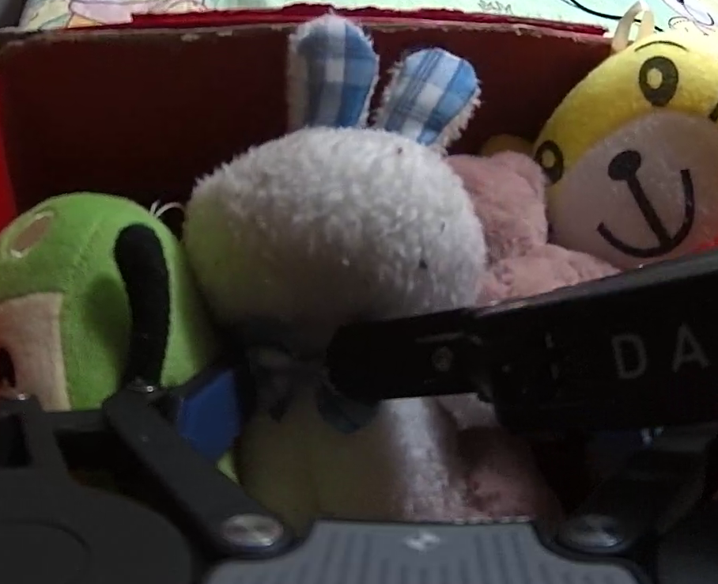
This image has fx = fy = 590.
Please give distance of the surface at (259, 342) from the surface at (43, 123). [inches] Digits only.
4.4

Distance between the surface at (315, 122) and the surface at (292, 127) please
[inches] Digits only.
0.4

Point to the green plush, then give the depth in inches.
(69, 291), 4.7 inches

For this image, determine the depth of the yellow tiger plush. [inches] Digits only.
6.8

